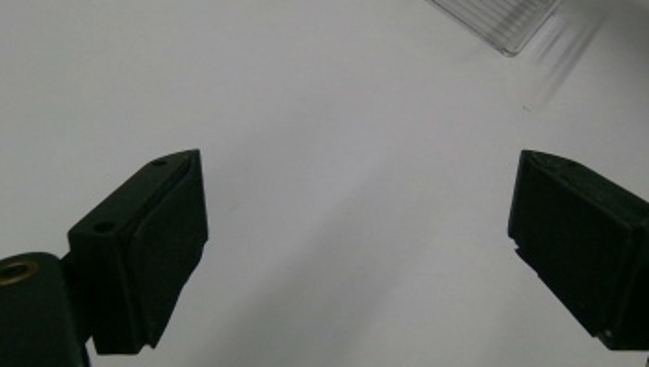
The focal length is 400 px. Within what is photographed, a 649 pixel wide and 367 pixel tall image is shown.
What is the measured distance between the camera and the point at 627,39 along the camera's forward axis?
332 millimetres

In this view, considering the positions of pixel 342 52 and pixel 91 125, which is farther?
pixel 342 52

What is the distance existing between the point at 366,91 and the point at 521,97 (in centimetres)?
11.3

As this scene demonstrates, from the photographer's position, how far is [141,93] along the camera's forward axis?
21.5 centimetres

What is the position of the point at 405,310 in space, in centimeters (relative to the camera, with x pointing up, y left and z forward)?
(-5.9, -3.8, 18.8)

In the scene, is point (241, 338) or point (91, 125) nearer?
point (241, 338)

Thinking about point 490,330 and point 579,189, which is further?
point 490,330

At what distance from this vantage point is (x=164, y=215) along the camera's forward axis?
8.0 cm

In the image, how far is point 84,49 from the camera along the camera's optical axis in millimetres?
222

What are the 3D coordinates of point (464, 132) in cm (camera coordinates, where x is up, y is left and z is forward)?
(3.2, -8.7, 24.7)

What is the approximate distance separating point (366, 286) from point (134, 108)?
0.488ft

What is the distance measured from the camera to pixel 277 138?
0.717ft

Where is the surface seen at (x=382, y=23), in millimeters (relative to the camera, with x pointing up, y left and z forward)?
(113, -41, 280)

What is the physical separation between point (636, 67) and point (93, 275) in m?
0.40

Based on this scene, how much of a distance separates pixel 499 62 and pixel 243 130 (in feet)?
0.63

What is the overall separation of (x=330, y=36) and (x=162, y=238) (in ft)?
0.71

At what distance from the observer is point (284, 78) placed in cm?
23.9

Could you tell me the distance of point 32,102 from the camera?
20.1cm

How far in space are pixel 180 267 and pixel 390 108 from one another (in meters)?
0.18

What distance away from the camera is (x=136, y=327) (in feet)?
0.24

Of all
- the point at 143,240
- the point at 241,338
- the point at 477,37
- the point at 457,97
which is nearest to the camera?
the point at 143,240

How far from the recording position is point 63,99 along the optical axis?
0.672ft

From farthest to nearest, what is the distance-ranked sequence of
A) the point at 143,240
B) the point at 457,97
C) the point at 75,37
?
the point at 457,97
the point at 75,37
the point at 143,240
